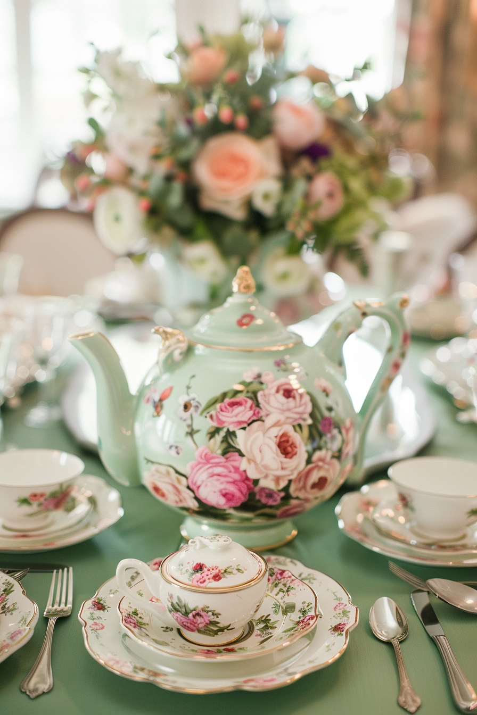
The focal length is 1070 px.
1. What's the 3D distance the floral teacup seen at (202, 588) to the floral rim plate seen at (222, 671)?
6.1 cm
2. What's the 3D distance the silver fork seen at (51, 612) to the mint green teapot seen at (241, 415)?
22.7 cm
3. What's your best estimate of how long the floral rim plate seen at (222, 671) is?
19.1 cm
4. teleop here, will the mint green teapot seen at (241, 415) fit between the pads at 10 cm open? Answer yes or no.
No
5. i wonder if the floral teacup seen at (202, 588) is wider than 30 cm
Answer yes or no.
No
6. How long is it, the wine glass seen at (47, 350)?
16.8 cm
